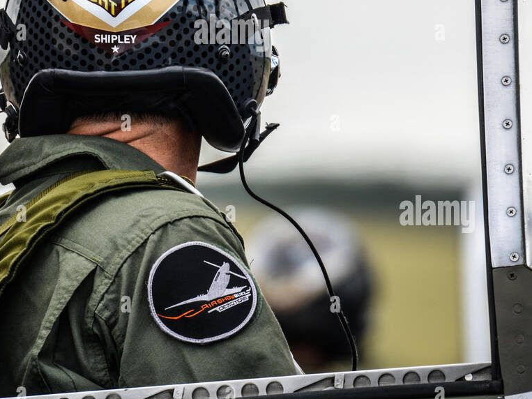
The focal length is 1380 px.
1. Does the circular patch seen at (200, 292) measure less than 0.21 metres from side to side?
yep
